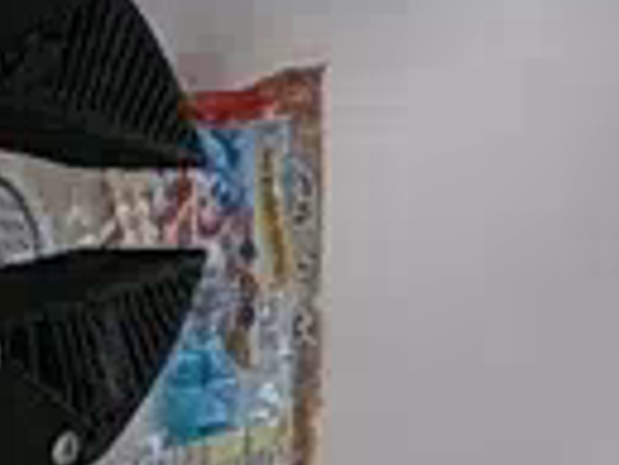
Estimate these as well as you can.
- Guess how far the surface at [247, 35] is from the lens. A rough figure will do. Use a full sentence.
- Measured from the camera, the surface at [247, 35] is 35 centimeters away.
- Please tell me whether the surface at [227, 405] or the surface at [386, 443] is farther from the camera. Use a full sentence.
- Of the two, the surface at [227, 405] and the surface at [386, 443], the farther is the surface at [386, 443].
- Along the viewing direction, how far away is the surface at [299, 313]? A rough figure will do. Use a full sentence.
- The z-distance from the camera to the surface at [299, 313] is 34 centimeters.
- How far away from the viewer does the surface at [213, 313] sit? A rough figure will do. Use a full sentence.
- From the lens, the surface at [213, 313] is about 31 centimeters away.
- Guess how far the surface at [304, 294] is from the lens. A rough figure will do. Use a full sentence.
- From the viewpoint of this photo, the surface at [304, 294] is 34 centimeters away.
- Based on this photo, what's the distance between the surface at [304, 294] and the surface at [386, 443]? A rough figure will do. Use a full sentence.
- From the surface at [304, 294] to the surface at [386, 443] it is 10 centimeters.
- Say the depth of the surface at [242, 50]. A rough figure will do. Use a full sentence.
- The distance from the camera to the surface at [242, 50] is 35 centimeters.
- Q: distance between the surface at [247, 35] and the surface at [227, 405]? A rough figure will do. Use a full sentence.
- Between the surface at [247, 35] and the surface at [227, 405], the distance is 12 centimeters.
